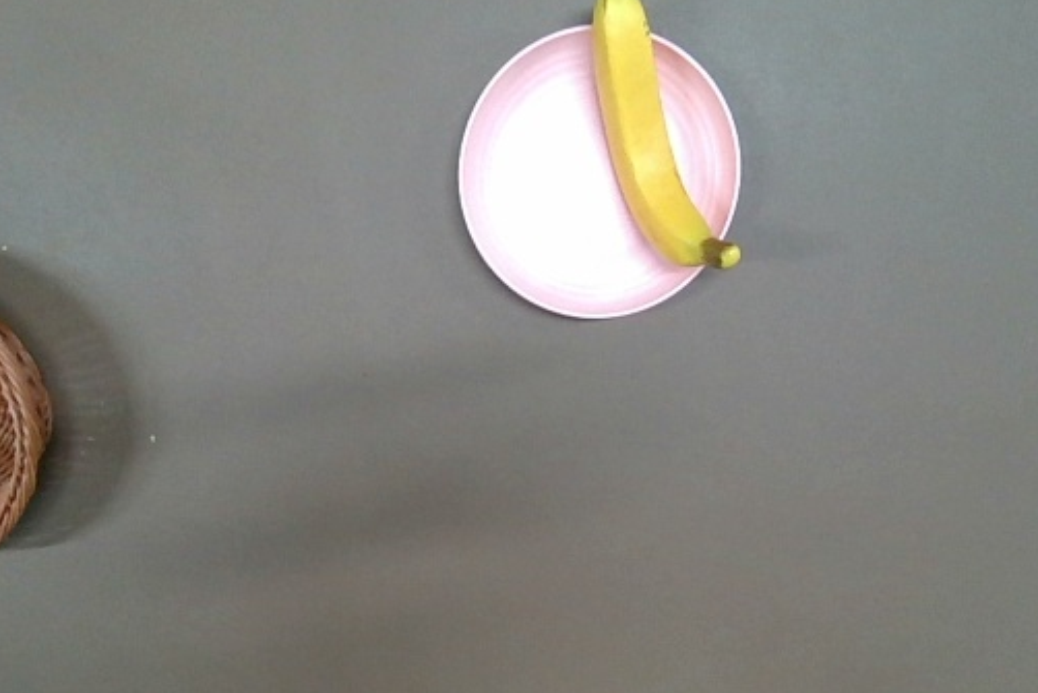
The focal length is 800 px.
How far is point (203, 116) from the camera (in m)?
0.574
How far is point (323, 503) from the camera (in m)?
0.647
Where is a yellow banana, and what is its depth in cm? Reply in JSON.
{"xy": [666, 216], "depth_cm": 53.0}
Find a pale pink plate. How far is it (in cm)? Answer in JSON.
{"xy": [546, 218], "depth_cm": 57.7}
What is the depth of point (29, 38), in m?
0.564
